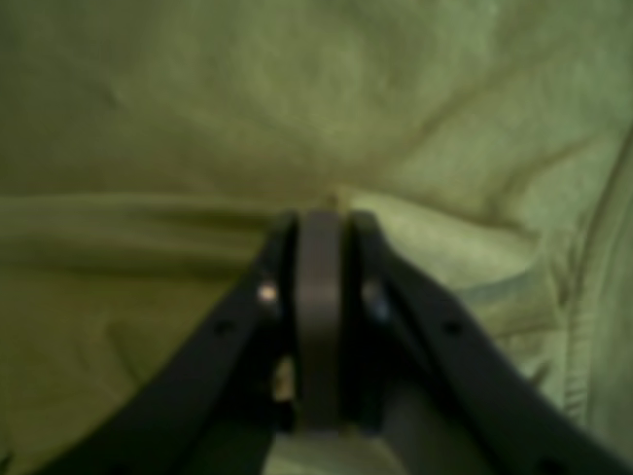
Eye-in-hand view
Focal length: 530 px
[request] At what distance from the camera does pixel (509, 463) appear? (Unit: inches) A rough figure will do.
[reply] The camera is 2 inches from pixel (509, 463).
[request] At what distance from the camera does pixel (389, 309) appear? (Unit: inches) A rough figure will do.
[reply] The camera is 4 inches from pixel (389, 309).
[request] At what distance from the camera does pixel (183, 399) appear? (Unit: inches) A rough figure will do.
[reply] The camera is 3 inches from pixel (183, 399).
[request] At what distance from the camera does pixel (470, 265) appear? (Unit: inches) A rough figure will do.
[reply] The camera is 6 inches from pixel (470, 265).
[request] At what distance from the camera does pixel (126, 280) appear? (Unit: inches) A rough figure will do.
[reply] The camera is 6 inches from pixel (126, 280).
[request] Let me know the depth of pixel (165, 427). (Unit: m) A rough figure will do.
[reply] 0.06 metres.
